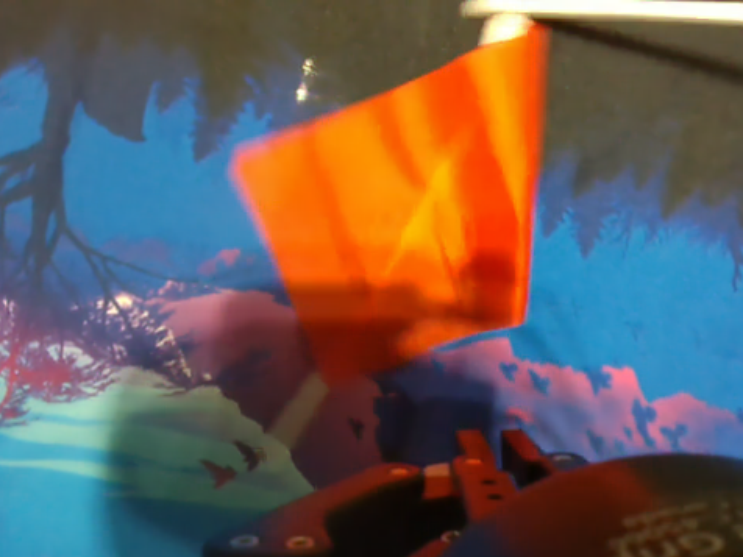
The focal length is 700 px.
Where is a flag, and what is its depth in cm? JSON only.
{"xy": [403, 203], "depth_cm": 38.3}
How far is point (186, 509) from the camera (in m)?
0.395
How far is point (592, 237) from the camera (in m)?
0.397
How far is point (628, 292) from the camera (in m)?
0.404
